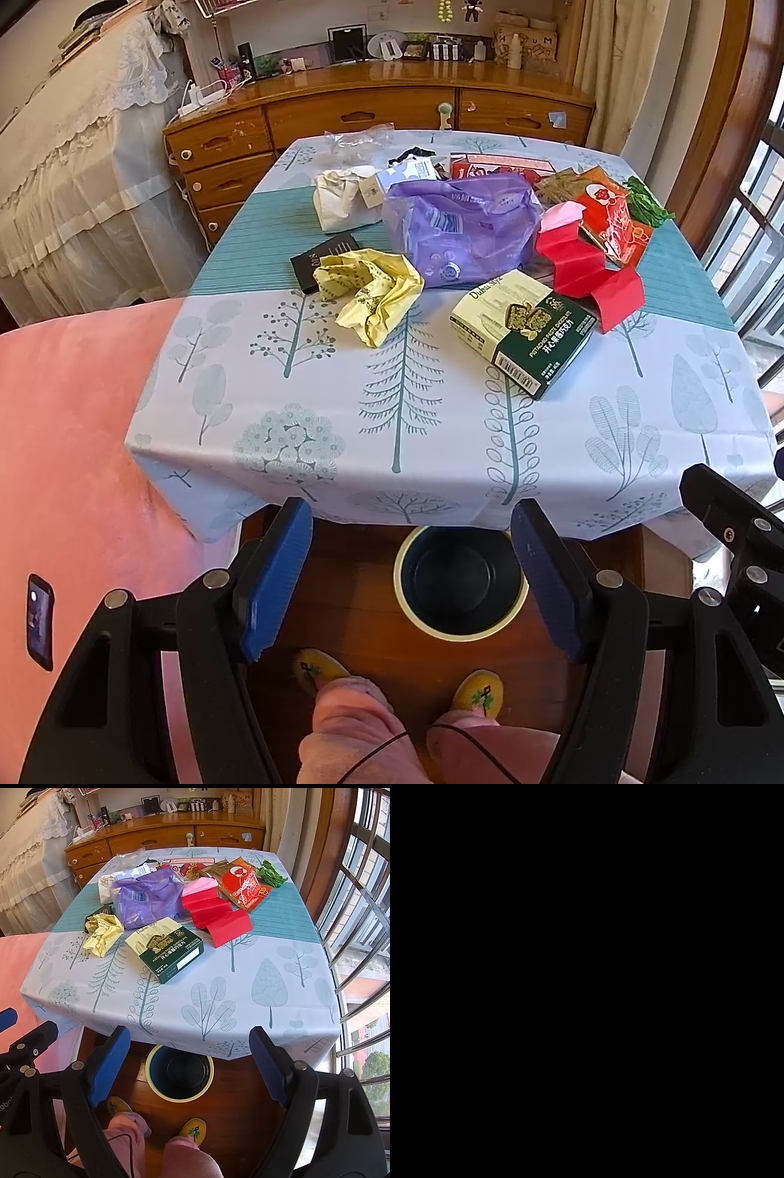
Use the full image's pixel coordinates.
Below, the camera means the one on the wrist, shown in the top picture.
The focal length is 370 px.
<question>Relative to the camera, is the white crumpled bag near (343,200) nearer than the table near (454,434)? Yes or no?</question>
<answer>no</answer>
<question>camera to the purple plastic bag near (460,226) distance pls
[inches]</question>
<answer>12.0 in</answer>
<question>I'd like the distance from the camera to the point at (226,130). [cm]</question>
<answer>75.7 cm</answer>
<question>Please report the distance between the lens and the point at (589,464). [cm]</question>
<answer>22.3 cm</answer>
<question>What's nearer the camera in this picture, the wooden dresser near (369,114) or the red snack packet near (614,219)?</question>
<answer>the red snack packet</answer>
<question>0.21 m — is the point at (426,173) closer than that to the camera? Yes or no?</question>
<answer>no</answer>
